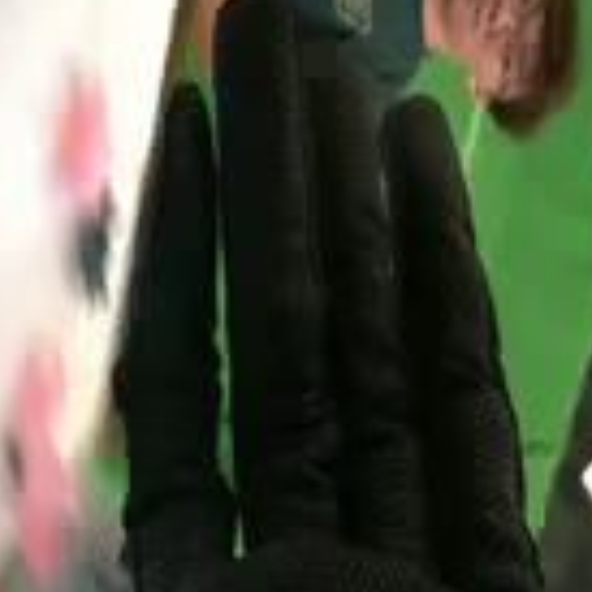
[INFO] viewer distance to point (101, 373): 440 mm
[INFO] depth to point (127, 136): 387 mm
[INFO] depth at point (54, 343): 344 mm
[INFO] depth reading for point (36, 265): 302 mm
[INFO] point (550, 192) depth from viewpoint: 1365 mm
